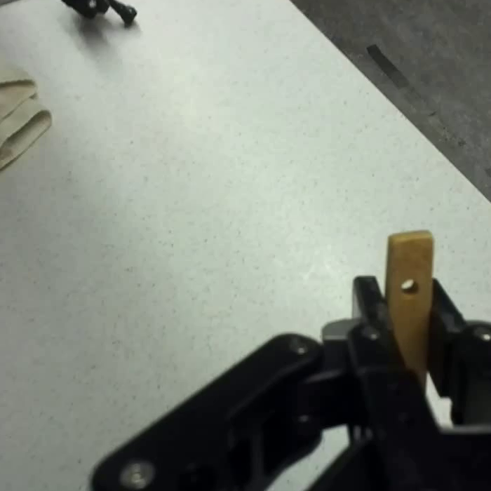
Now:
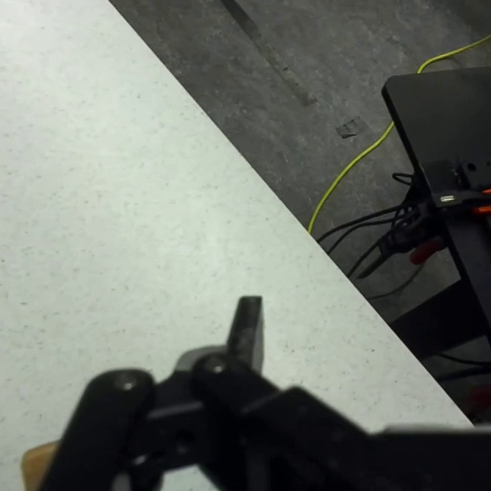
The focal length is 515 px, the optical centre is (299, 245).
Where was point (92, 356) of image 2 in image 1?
[313, 318]
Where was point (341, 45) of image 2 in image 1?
[490, 90]
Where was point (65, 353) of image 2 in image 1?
[290, 313]
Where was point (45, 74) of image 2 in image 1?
[269, 85]
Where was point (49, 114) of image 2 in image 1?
[273, 117]
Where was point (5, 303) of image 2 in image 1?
[241, 267]
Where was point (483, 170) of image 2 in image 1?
out of view
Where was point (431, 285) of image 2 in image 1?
out of view
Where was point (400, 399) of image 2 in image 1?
out of view
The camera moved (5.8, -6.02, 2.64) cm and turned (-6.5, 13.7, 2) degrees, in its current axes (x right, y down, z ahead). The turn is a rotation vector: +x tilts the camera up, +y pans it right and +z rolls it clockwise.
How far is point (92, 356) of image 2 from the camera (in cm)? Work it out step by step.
Match in image 1: (313, 318)
Lens distortion: small
With the camera's turn undone = (313, 318) rotated by (6.5, -13.7, -2) degrees = (190, 261)
Parallax in x = 190 − 92 = 98 px
Pixels from centre = 190 − 299 = -109 px
Depth = (focal length × move right − pixels from centre × move ahead) ÷ parallax = (515 × 5.8 − (-109) × 2.64) ÷ 98 = (2987 − (-287.76)) ÷ 98 = 3274.76 ÷ 98 = 33.4 cm
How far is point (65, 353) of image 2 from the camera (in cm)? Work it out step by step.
Match in image 1: (290, 313)
Lens distortion: small
With the camera's turn undone = (290, 313) rotated by (6.5, -13.7, -2) degrees = (166, 258)
Parallax in x = 166 − 65 = 101 px
Pixels from centre = 166 − 299 = -133 px
Depth = (focal length × move right − pixels from centre × move ahead) ÷ parallax = (515 × 5.8 − (-133) × 2.64) ÷ 101 = (2987 − (-351.12)) ÷ 101 = 3338.12 ÷ 101 = 33.1 cm
